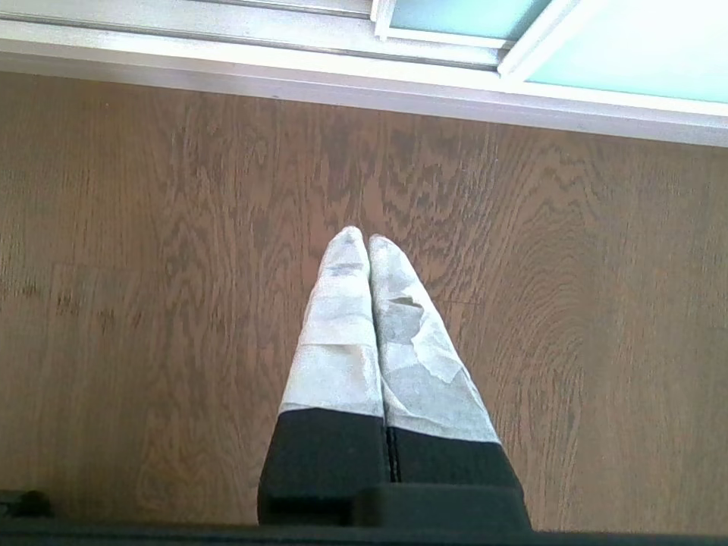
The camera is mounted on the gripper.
- How much more remote from the camera is pixel [693, 509] than pixel [707, 103]? Round it. Write numbers in words.
- five inches
- Estimate the distance from the camera to pixel [478, 298]. Round it. Write numbers in words.
- twenty-four inches
- As seen in the photo, which lies farther from the camera: pixel [1, 203] or pixel [685, 290]?
- pixel [685, 290]
- How far into the scene is pixel [637, 423], counting from the camera? Round it. Write numbers in words.
- twenty-five inches
- depth of pixel [565, 254]
Round it. Write numbers in words.
- twenty-five inches
- Measure the straight-line distance from pixel [707, 103] to pixel [685, 290]. Round it. Write numbers in words.
- nine inches
